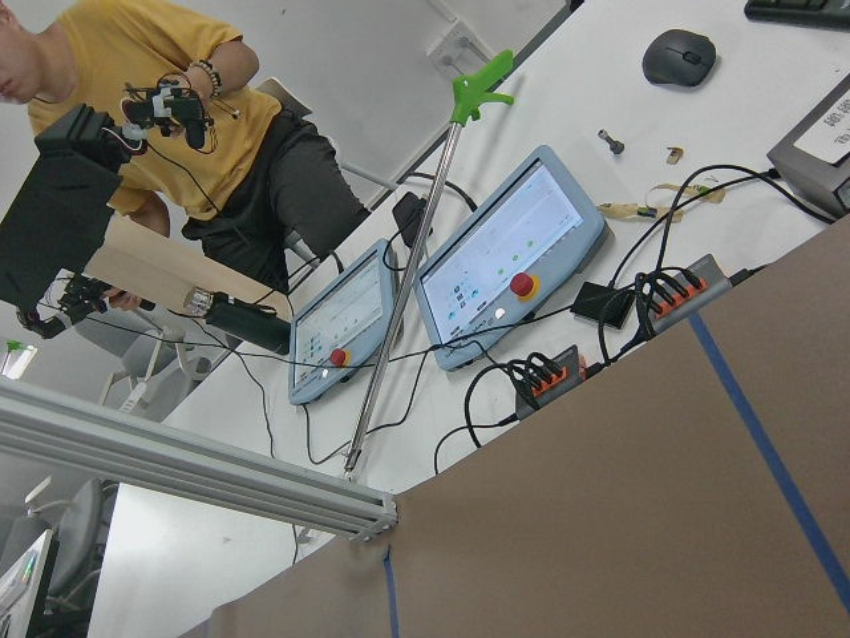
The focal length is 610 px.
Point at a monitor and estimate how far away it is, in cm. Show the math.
Pixel: (535, 231)
Opposite edges: (430, 337), (579, 188)
Apparent size = sqrt((579 - 430)**2 + (337 - 188)**2) = 211 px
Physical size ~ 29.3 cm
Distance from the camera = focal length * physical size / apparent size = 610 * 29.3 / 211 = 84.7 cm
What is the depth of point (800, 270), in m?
0.464
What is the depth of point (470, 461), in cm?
63.5
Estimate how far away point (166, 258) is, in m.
1.196
